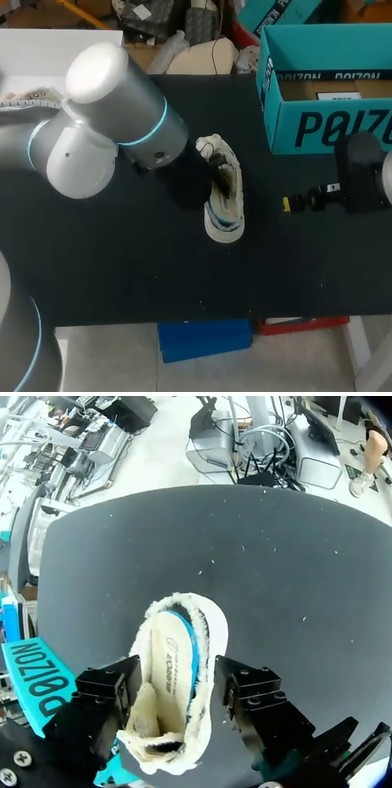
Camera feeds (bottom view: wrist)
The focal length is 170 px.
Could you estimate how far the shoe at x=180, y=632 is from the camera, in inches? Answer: 5.1 inches.
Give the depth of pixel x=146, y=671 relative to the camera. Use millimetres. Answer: 141 millimetres.
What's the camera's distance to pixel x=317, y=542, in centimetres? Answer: 13.7 centimetres.
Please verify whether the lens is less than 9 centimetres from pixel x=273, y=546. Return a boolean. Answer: False
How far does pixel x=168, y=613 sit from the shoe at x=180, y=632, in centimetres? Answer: 2.0 centimetres.
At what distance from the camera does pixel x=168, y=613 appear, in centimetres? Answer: 13.8 centimetres.
